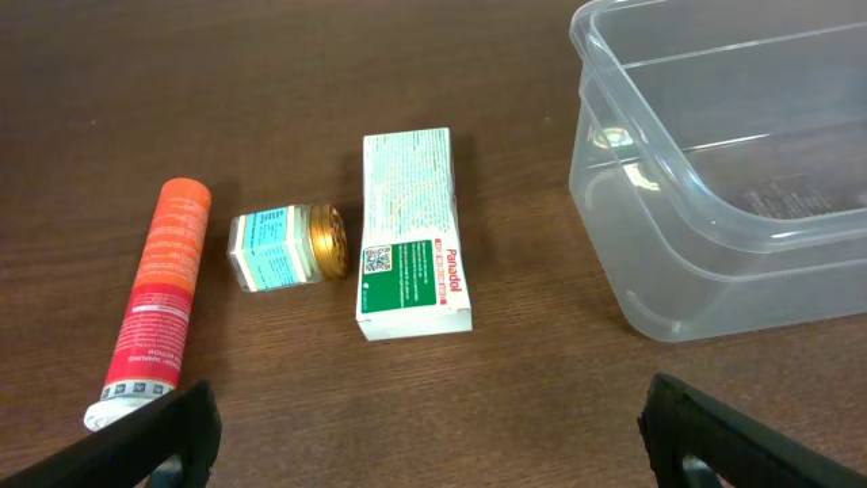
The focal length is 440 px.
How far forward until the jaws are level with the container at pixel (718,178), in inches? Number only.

7

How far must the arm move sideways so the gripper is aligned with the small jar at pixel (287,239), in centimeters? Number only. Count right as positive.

-7

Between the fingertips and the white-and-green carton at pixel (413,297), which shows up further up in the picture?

The white-and-green carton at pixel (413,297)

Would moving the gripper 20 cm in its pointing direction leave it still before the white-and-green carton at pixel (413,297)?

No

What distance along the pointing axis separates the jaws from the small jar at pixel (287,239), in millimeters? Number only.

121

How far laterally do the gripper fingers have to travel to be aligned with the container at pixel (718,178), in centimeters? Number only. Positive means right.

16

